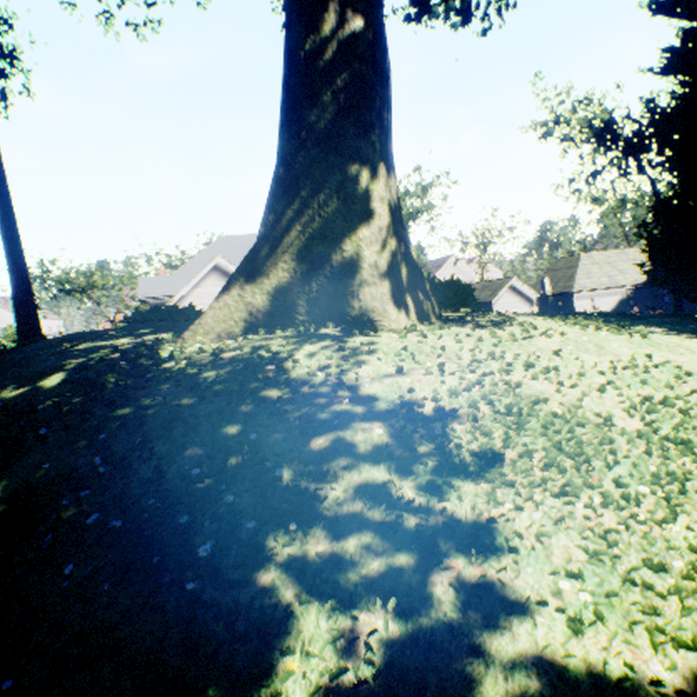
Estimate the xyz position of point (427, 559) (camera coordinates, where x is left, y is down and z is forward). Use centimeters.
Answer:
(-62, 163, 415)

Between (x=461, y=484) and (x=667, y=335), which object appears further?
(x=667, y=335)

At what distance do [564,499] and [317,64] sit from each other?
24.0ft

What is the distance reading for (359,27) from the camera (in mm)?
8408

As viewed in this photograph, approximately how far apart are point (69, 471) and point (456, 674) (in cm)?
475

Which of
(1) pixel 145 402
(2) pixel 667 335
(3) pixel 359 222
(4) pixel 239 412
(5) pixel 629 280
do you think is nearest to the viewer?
(4) pixel 239 412

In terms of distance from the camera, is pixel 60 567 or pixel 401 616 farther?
pixel 60 567

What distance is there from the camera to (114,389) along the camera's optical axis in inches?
301

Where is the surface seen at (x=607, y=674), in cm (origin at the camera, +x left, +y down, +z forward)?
(-155, 195, 315)

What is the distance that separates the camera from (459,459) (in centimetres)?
505

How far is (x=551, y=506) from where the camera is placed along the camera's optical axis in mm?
4419

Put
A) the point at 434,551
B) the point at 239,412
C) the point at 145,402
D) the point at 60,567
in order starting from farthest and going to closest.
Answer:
the point at 145,402, the point at 239,412, the point at 60,567, the point at 434,551

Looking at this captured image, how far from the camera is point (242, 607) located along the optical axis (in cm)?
403

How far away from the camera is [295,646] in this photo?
3.62 metres

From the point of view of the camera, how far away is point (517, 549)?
4.07 meters

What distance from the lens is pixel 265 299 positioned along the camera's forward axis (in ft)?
28.9

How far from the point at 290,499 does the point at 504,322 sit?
5.61 meters

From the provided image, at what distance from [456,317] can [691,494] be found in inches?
238

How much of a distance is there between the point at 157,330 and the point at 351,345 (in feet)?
15.3

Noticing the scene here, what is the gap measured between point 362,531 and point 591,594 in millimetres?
1790

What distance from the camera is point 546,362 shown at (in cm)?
712

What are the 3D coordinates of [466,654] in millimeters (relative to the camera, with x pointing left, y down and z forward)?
(-751, 1938, 3388)

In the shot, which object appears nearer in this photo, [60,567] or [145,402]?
[60,567]
